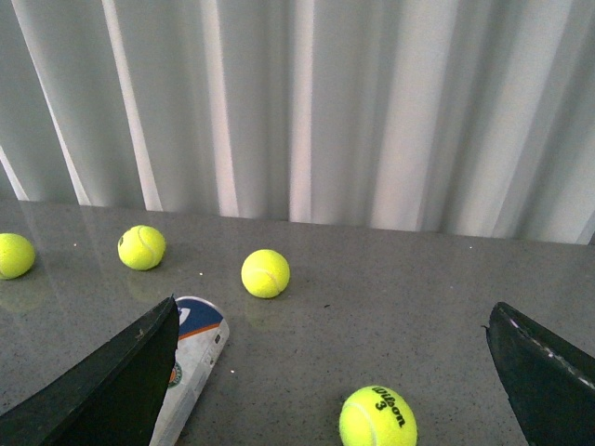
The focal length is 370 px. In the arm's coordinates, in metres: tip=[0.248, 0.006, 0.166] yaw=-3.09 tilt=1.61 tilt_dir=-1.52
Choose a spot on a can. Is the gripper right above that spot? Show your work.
Can: pixel (194, 364)
Going straight down, the gripper lands: below the image
Offset right in the image ≈ -0.113 m
Offset up in the image ≈ 0.179 m
Image right, in the arm's axes = (cos(yaw), sin(yaw)) = (cos(-3.09), sin(-3.09)) = (-0.999, -0.052)
Image up, in the arm's axes = (-sin(yaw), cos(yaw)) = (0.052, -0.999)
Move = offset right × image right + offset up × image up = -0.113 × (-0.999, -0.052) + 0.179 × (0.052, -0.999) = (0.122, -0.173) m
New position = tip + move = (0.248, 0.006) + (0.122, -0.173) = (0.370, -0.167) m
Distance to move = √(0.122² + (-0.173)²) = 0.212 m
Lined up (within 0.02 m)? 0.212 ≥ 0.02, so no
